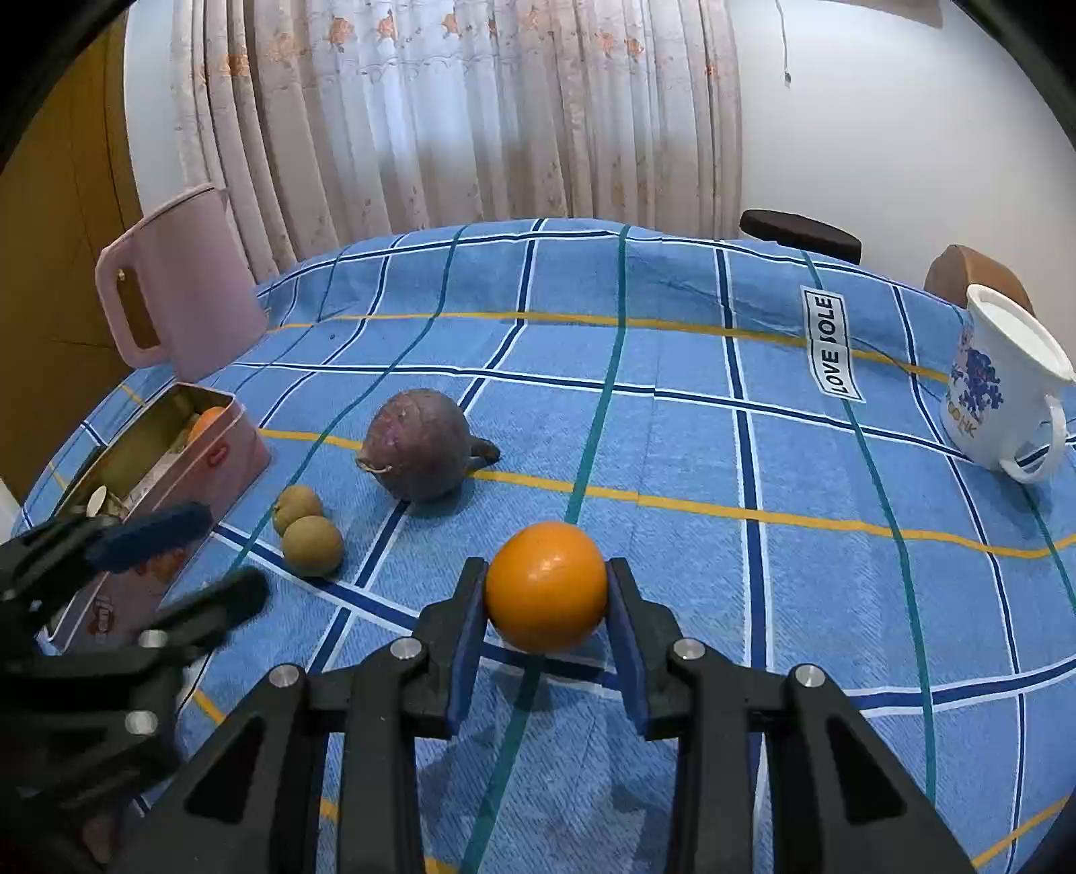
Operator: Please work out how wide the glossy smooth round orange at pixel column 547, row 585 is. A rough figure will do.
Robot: 3 cm
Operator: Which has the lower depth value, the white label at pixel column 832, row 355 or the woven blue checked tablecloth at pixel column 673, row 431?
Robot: the woven blue checked tablecloth
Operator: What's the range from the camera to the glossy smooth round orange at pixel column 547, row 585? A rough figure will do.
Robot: 10 cm
